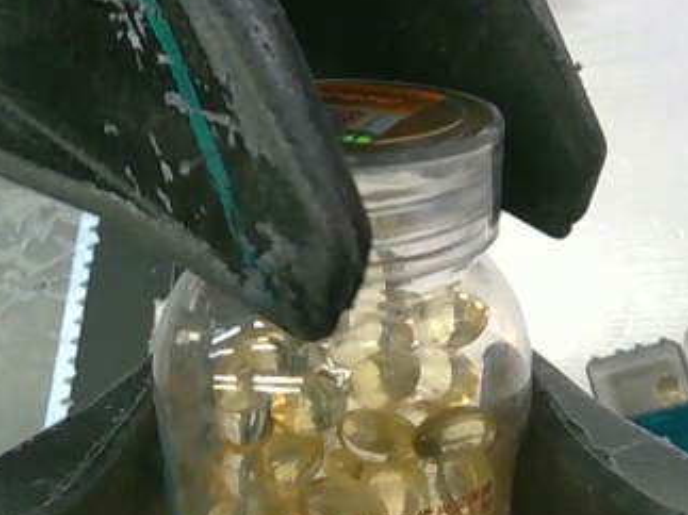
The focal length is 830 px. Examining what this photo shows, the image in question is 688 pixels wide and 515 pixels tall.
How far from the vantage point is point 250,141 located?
0.071 metres

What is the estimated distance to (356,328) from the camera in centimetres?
9.7

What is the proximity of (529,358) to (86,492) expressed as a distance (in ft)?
0.194

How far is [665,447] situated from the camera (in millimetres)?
94

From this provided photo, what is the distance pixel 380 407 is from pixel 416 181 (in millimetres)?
27

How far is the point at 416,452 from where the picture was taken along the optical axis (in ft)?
0.319

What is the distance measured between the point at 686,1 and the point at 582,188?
1.126ft

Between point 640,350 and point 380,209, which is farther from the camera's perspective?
point 640,350

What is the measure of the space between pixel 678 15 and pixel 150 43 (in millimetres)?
383

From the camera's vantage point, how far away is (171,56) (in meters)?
0.075

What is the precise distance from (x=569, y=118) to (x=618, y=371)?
25.1 cm

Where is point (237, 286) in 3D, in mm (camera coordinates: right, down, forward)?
(-10, 3, 77)

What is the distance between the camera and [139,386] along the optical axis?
0.384 feet

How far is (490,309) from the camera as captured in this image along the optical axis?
104 mm

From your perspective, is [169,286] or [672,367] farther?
[169,286]

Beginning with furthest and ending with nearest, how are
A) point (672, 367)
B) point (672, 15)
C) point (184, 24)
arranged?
point (672, 15) → point (672, 367) → point (184, 24)

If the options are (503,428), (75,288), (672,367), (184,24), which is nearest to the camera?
(184,24)

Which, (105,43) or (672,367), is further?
(672,367)

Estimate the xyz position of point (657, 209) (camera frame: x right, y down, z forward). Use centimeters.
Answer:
(14.1, -2.2, 37.1)

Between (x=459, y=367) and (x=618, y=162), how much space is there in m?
0.312

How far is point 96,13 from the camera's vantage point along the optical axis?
0.268ft

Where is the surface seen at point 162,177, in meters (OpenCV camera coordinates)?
(-0.017, -0.008, 0.080)

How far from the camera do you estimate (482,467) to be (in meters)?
0.101
